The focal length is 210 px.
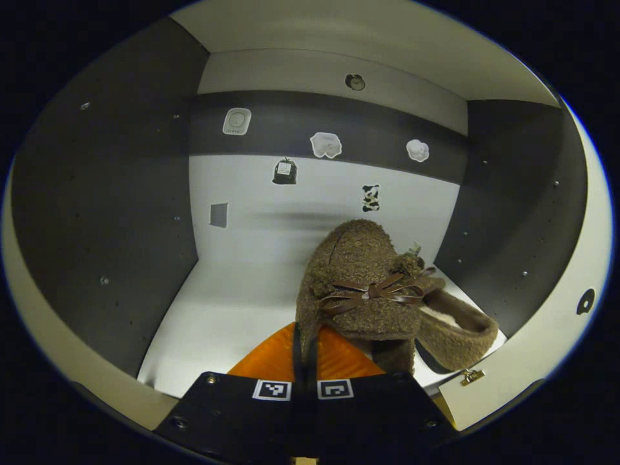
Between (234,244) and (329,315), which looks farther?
(234,244)

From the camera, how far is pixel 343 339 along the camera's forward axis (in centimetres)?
10.9

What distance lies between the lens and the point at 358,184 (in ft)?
1.035

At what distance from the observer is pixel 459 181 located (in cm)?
32.9

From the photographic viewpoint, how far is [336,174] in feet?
0.996

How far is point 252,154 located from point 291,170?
6.4 cm

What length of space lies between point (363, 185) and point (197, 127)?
282mm

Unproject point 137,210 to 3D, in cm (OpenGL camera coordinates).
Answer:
(-17.4, 2.6, -15.4)

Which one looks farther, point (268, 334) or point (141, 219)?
point (268, 334)

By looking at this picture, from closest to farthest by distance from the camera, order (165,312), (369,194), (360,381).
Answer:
1. (360,381)
2. (165,312)
3. (369,194)

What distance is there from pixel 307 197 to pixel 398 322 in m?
0.250

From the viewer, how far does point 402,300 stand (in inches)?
4.68

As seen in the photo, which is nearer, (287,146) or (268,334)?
(268,334)

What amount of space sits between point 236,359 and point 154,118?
1.004 feet

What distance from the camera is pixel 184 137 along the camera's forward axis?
0.744 feet

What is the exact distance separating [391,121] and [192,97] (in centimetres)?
31.0

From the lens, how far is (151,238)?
0.185 m

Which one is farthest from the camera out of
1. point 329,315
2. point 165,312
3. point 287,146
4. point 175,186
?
point 287,146

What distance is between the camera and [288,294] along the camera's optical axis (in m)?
0.285

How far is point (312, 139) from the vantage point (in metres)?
0.274

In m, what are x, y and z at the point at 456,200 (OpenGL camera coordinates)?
(0.308, 0.077, -0.349)

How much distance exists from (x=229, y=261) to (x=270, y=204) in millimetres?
140

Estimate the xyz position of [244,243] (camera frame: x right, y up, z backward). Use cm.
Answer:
(-11.2, -2.2, -34.0)
